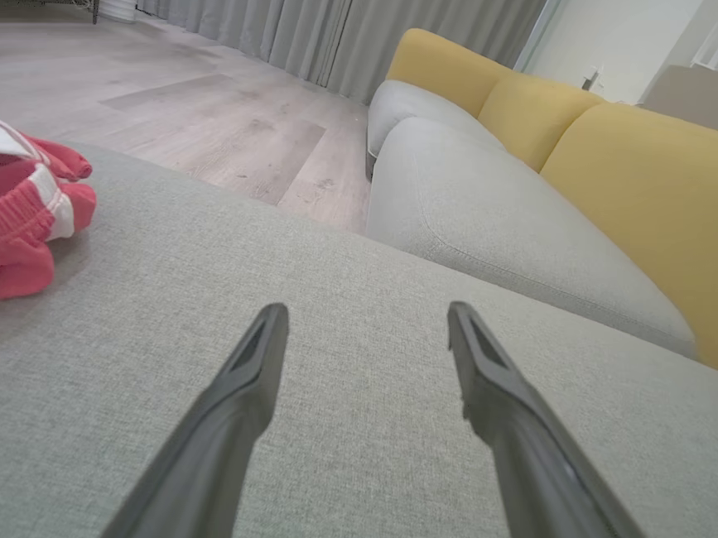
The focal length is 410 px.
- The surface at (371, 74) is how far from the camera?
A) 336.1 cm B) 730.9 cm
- A
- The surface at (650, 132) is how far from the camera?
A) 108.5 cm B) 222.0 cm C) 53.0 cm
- A
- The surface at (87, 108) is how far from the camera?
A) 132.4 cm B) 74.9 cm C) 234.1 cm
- A
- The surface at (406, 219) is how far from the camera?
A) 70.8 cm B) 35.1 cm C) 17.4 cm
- A
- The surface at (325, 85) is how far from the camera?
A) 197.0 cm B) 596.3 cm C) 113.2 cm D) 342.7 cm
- D
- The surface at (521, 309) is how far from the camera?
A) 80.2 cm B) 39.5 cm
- B
